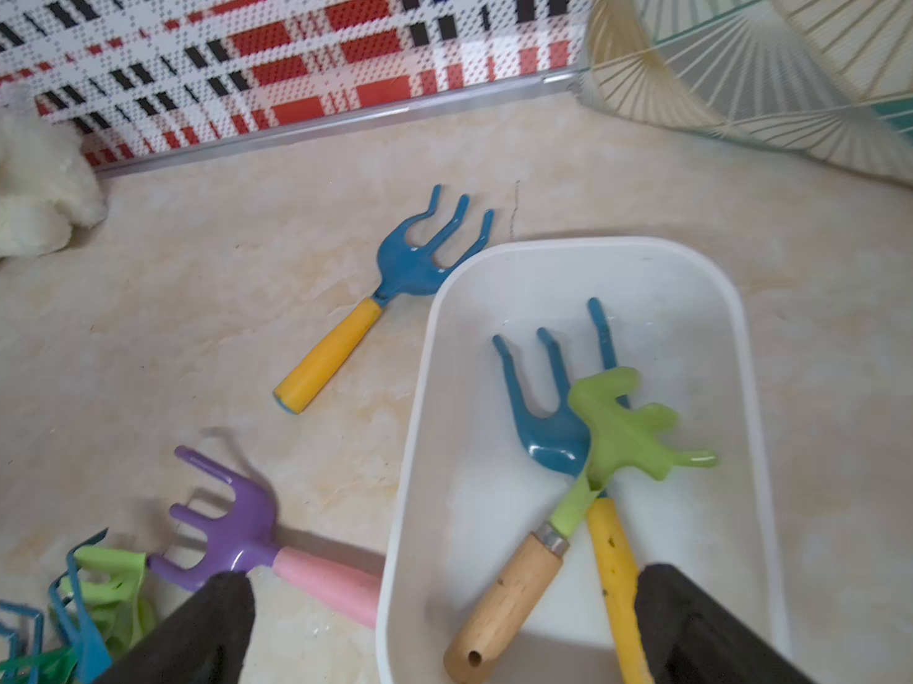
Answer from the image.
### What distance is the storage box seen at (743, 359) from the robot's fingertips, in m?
The gap is 0.184 m.

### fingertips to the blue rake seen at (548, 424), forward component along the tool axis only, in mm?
Approx. 153 mm.

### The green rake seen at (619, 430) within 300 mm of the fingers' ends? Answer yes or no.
yes

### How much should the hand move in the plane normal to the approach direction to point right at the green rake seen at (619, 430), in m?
It's 0.098 m right and 0.044 m down in the gripper's frame.

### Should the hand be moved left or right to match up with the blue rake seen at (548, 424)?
right

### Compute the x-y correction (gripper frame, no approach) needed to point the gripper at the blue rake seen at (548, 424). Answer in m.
To line the gripper up with the blue rake seen at (548, 424) in its own frame, it should move 0.066 m right and 0.058 m down.

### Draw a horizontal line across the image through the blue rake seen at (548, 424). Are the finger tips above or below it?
In the image, the finger tips are below the blue rake seen at (548, 424).

